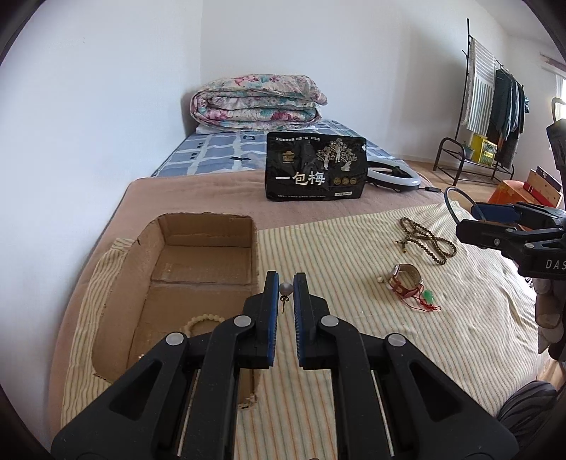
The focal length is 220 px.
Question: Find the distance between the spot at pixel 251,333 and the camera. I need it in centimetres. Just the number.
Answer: 7.5

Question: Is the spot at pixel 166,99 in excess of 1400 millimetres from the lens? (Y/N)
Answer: N

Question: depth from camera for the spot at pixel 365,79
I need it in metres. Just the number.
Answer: 1.400

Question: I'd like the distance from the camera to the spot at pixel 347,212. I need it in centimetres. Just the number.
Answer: 46.0

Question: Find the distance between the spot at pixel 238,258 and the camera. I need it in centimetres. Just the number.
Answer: 32.8

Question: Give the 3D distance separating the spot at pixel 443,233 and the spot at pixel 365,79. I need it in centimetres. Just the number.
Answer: 157.4

